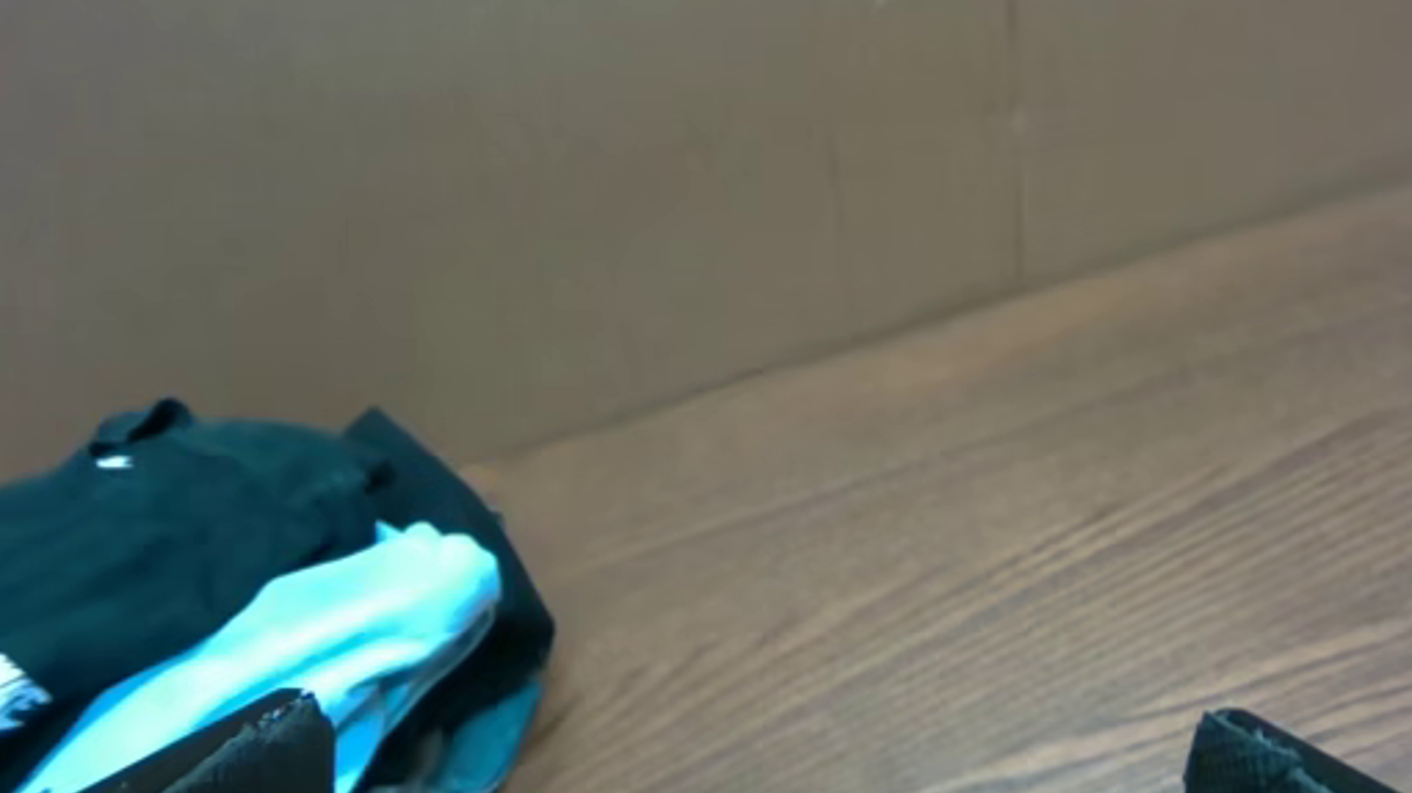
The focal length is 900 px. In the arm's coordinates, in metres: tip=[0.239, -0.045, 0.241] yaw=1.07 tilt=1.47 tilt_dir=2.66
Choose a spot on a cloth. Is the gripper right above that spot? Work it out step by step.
Cloth: pixel (73, 576)
Going straight down, the gripper lands: below the image
Gap right in the image ≈ -0.261 m
Gap up in the image ≈ 0.172 m
Image right, in the arm's axes = (cos(yaw), sin(yaw)) = (cos(1.07), sin(1.07)) = (0.480, 0.877)
Image up, in the arm's axes = (-sin(yaw), cos(yaw)) = (-0.877, 0.480)
Move = gap right * image right + gap up * image up = -0.261 * (0.480, 0.877) + 0.172 * (-0.877, 0.480) = (-0.276, -0.146) m
Target = tip + move = (0.239, -0.045) + (-0.276, -0.146) = (-0.037, -0.191) m
Length of the move = sqrt((-0.276)^2 + (-0.146)^2) = 0.312 m
Lined up (within 0.02 m)? 0.312 >= 0.02, so no
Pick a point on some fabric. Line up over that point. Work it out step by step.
Fabric: pixel (421, 493)
Going straight down, the gripper lands: below the image
Gap right in the image ≈ -0.191 m
Gap up in the image ≈ 0.281 m
Image right, in the arm's axes = (cos(yaw), sin(yaw)) = (cos(1.07), sin(1.07)) = (0.480, 0.877)
Image up, in the arm's axes = (-sin(yaw), cos(yaw)) = (-0.877, 0.480)
Move = gap right * image right + gap up * image up = -0.191 * (0.480, 0.877) + 0.281 * (-0.877, 0.480) = (-0.338, -0.033) m
Target = tip + move = (0.239, -0.045) + (-0.338, -0.033) = (-0.099, -0.078) m
Length of the move = sqrt((-0.338)^2 + (-0.033)^2) = 0.340 m
Lined up before moving (within 0.02 m)? 0.340 >= 0.02, so no
